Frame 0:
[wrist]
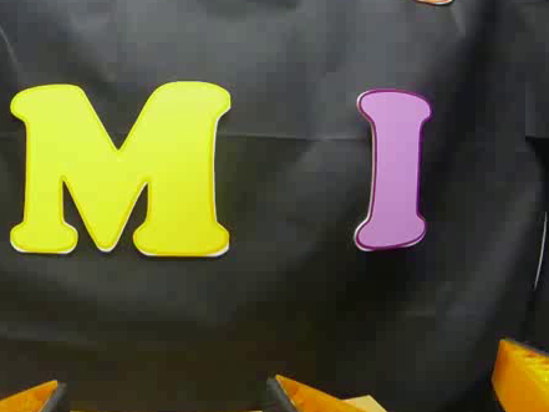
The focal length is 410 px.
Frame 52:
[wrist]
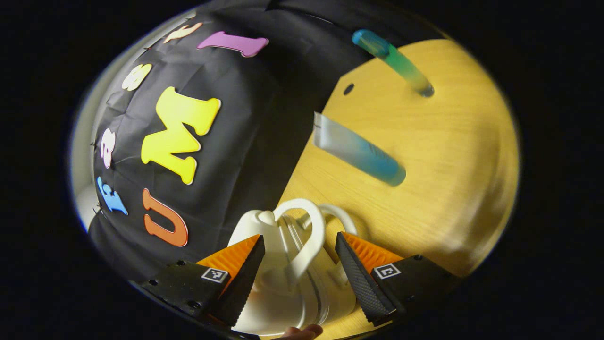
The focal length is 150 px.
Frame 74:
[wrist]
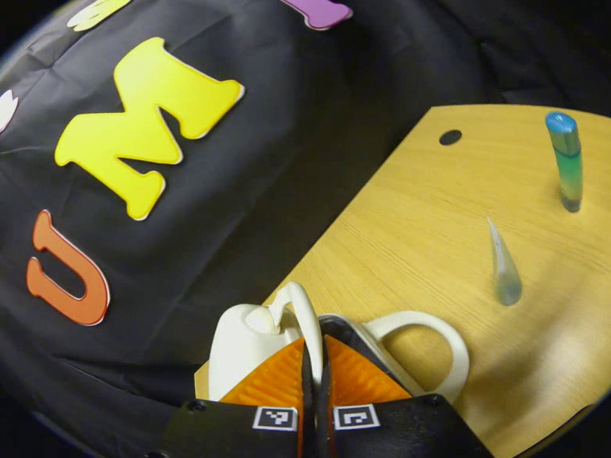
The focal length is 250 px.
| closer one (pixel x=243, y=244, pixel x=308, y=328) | Pixel x=308, y=328 |
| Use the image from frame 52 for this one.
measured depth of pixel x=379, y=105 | 25.7 cm |
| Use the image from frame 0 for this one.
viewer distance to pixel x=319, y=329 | 63.1 cm |
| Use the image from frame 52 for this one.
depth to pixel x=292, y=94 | 44.0 cm |
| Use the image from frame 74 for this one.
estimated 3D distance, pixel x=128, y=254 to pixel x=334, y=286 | 42.6 cm |
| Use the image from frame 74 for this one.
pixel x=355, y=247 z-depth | 44.1 cm |
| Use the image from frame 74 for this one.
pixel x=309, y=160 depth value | 45.2 cm |
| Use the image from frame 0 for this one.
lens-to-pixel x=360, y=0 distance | 63.8 cm |
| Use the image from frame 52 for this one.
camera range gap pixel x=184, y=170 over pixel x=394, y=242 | 29.1 cm |
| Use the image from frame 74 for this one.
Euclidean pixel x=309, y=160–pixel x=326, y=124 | 8.9 cm |
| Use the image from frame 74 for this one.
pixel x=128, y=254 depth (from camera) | 42.1 cm |
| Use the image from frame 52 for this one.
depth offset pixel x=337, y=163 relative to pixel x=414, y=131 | 16.2 cm |
